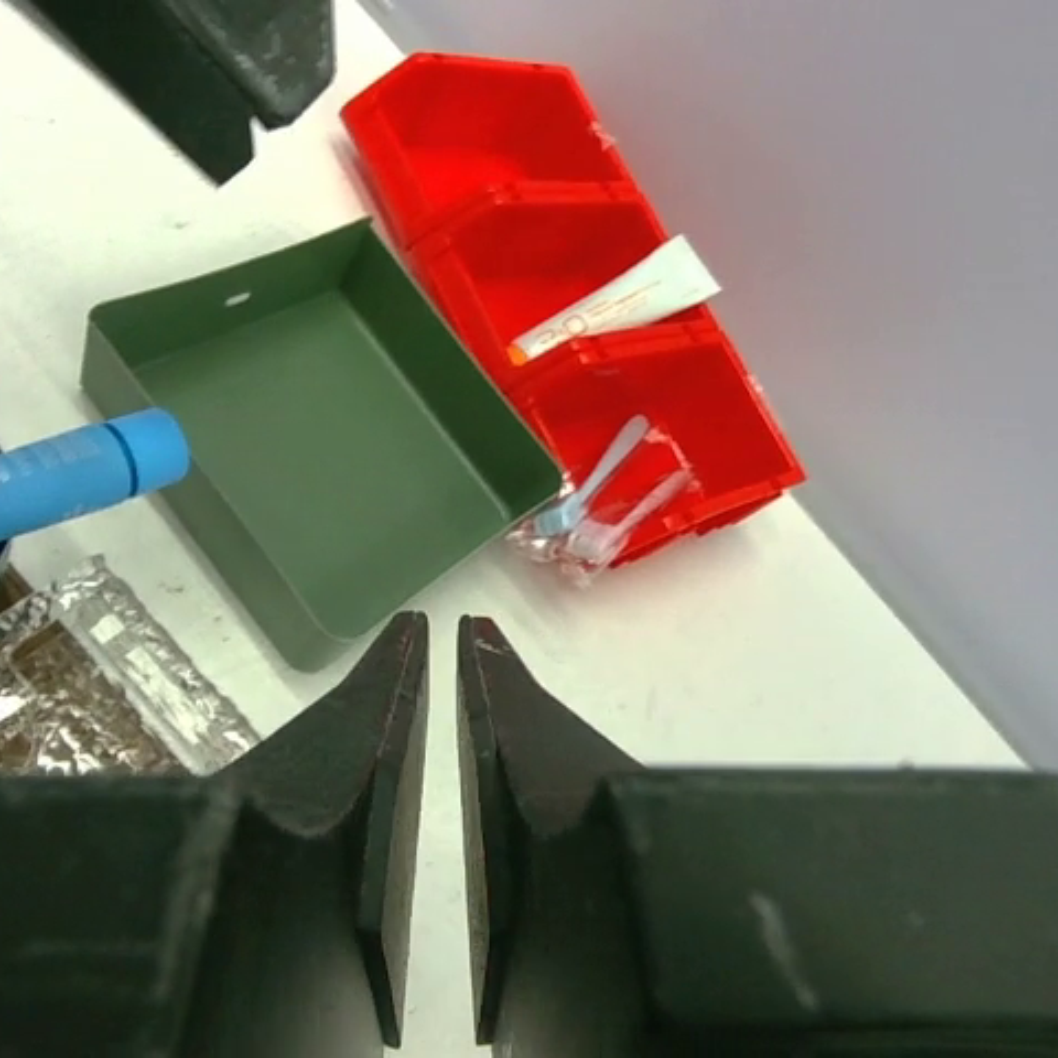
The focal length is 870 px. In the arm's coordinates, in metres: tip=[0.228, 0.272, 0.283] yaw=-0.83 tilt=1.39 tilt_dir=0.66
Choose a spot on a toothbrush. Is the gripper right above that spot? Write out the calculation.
Toothbrush: pixel (556, 519)
Where the gripper would land: (170, 858)
Error right in the image: about 0.174 m
Error up in the image: about 0.184 m
Image right, in the arm's axes = (cos(yaw), sin(yaw)) = (cos(-0.83), sin(-0.83)) = (0.675, -0.738)
Image up, in the arm's axes = (-sin(yaw), cos(yaw)) = (0.738, 0.675)
Move = error right * image right + error up * image up = 0.174 * (0.675, -0.738) + 0.184 * (0.738, 0.675) = (0.253, -0.004) m
New position = tip + move = (0.228, 0.272) + (0.253, -0.004) = (0.481, 0.268) m
Distance to move = sqrt(0.253^2 + (-0.004)^2) = 0.253 m
Lined up (within 0.02 m)? 0.253 >= 0.02, so no
